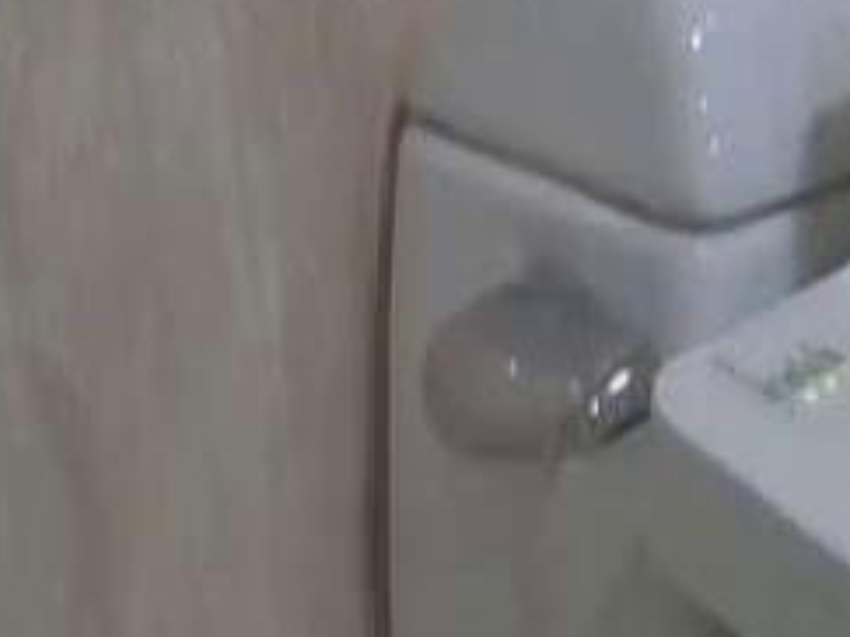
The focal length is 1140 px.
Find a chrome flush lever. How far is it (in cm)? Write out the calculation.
Location: (533, 376)
Opposite edges: (484, 298), (585, 450)
Apparent size = √((585 - 484)² + (450 - 298)²) = 182 px
Actual size ≈ 6.0 cm
Distance = focal length · actual size / apparent size = 1140 · 6.0 / 182 = 37.6 cm
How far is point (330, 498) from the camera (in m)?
0.51
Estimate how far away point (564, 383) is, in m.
0.34
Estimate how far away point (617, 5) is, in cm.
35.1
